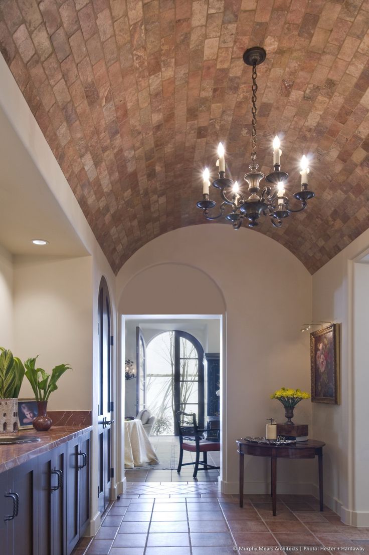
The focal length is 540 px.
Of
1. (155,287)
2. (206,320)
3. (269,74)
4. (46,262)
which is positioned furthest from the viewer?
(206,320)

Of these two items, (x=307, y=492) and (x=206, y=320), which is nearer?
(x=307, y=492)

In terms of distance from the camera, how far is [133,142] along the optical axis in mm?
3928

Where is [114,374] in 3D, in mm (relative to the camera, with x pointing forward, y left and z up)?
(6344, 829, -1156)

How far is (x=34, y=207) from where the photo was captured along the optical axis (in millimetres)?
3387

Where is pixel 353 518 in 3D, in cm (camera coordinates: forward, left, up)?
(493, -156, -222)

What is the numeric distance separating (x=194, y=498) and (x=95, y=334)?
7.89 feet

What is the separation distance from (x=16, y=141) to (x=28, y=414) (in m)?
2.54

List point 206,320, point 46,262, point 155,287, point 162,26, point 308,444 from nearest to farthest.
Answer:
point 162,26 → point 46,262 → point 308,444 → point 155,287 → point 206,320

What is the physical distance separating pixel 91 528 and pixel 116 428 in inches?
74.4

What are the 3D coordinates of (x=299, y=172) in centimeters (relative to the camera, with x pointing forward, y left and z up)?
(486, -104, 96)

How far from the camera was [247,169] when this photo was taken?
5273mm

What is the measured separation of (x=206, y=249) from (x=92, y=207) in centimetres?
268

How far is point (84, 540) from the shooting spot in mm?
4422

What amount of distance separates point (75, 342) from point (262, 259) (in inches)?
119

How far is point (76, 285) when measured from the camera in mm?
4754

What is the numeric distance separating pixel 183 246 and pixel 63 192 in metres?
3.50

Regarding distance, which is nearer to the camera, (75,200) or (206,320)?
(75,200)

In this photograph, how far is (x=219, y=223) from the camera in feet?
22.5

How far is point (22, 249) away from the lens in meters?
4.52

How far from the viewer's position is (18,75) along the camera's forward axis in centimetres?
234

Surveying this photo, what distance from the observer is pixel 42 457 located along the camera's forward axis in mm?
3086

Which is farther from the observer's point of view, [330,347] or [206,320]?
[206,320]
